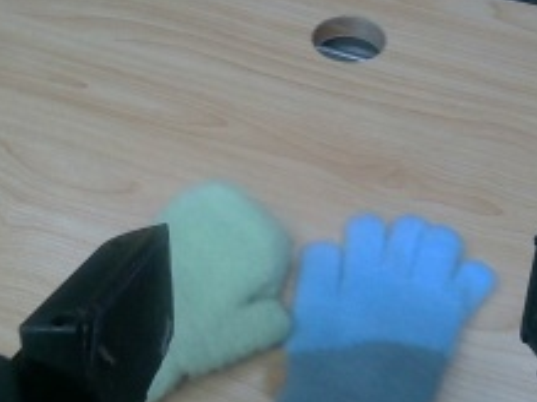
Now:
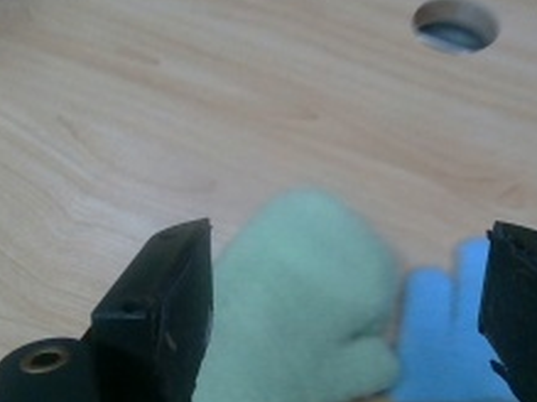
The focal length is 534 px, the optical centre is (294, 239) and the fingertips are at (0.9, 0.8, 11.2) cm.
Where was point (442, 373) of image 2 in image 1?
[328, 325]
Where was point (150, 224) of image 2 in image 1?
[79, 223]
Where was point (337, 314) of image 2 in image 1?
[235, 282]
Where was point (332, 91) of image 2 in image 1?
[240, 101]
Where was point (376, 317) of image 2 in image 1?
[269, 281]
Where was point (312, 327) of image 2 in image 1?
[214, 293]
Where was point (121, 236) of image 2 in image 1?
[52, 235]
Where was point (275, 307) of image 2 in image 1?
[182, 279]
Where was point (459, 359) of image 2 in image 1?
[344, 313]
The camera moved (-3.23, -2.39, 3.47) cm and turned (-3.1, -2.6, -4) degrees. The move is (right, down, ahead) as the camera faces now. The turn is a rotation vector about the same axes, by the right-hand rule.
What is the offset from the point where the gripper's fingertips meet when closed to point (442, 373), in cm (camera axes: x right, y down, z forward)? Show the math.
Match in image 1: (328, 325)
Lens distortion: small
Corrected for the turn = (328, 325) rotated by (3.1, 2.6, 4) degrees = (347, 299)
Shift in x = 347 - 442 = -95 px
Pixels from centre = 347 - 294 = 53 px
Depth = (focal length · move right - pixels from centre · move ahead) / shift = (534 · (-3.23) - 53 · 3.47) / (-95) = (-1724.82 - 183.91) / (-95) = -1908.73 / (-95) = 20.1 cm
Right of the camera = (x - centre x) · depth / focal length = (442 - 294) · 20.1 / 534 = 5.6 cm
Down from the camera = (y - centre y) · depth / focal length = (373 - 239) · 20.1 / 534 = 5.0 cm
From the fingertips = (right, down, depth) - fingertips = (5.6, 5.0, 20.1) - (0.9, 0.8, 11.2) = (4.7, 4.2, 8.9) cm
Between the fingers? no
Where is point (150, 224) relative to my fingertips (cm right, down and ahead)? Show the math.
Match in image 1: (79, 223)
Lens distortion: small
Corrected for the turn = (79, 223) rotated by (3.1, 2.6, 4) degrees = (109, 181)
Shift in y = 181 - 224 = -43 px
Pixels from centre = 181 - 239 = -58 px
Depth = (focal length · move down - pixels from centre · move ahead) / shift = (534 · (-2.39) - (-58) · 3.47) / (-43) = (-1276.26 - (-201.26)) / (-43) = -1075 / (-43) = 25.0 cm
Right of the camera = (x - centre x) · depth / focal length = (150 - 294) · 25.0 / 534 = -6.7 cm
Down from the camera = (y - centre y) · depth / focal length = (224 - 239) · 25.0 / 534 = -0.7 cm
From the fingertips = (right, down, depth) - fingertips = (-6.7, -0.7, 25.0) - (0.9, 0.8, 11.2) = (-7.6, -1.5, 13.8) cm
Between the fingers? no
